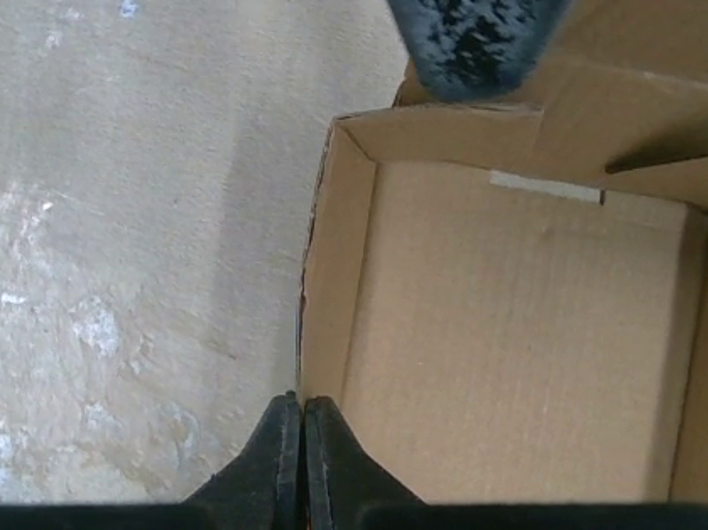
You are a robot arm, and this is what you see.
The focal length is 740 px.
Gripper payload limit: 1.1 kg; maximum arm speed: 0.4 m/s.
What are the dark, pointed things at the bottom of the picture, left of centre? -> They are the fingers of the gripper.
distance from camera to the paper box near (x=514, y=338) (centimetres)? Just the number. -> 18.9
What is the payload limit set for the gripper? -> The gripper's payload limit is 1.1 kg.
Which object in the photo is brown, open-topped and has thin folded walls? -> It is a cardboard box.
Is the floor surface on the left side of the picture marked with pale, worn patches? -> Yes, it has pale, worn patches.
